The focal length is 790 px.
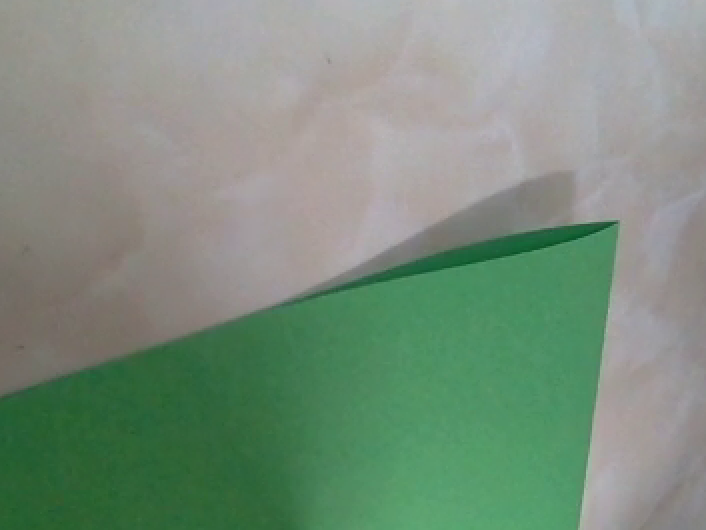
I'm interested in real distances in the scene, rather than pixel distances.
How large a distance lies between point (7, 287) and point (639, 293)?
0.109 meters

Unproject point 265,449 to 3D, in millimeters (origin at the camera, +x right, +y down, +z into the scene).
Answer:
(-9, 19, 79)

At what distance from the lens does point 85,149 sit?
6.2 centimetres

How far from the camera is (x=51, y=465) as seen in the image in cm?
6.3

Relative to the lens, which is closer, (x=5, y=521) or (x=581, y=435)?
(x=5, y=521)

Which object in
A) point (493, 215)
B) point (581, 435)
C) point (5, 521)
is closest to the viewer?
point (5, 521)

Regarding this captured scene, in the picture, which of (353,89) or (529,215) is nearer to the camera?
(353,89)

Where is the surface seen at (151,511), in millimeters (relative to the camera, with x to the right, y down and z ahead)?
(-19, 23, 70)

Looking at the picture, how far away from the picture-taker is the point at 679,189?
0.463 feet

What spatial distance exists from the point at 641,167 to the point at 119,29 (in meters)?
0.092

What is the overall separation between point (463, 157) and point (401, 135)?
0.012 m

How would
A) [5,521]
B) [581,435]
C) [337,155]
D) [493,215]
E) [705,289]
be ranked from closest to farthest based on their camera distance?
[5,521]
[337,155]
[493,215]
[581,435]
[705,289]

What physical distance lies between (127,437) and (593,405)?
8.2 centimetres

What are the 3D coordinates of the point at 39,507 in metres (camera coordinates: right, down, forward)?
(-0.026, 0.020, 0.063)

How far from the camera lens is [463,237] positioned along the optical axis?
0.327ft

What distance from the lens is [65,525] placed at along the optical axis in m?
0.064

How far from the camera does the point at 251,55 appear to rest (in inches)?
2.86

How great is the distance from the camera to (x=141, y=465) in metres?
0.069

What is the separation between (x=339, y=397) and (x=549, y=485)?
2.03 inches

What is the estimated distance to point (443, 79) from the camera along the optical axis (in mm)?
92

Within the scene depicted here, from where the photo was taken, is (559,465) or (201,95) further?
(559,465)

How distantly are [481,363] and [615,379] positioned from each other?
0.156ft

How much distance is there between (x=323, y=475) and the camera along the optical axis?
3.36 inches
